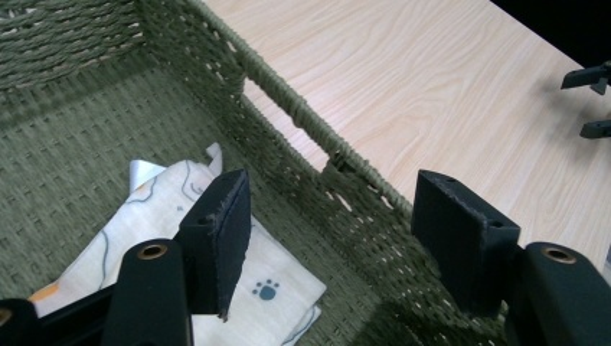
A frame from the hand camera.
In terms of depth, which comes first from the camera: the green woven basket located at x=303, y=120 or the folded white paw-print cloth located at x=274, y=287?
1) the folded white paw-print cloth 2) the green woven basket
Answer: 2
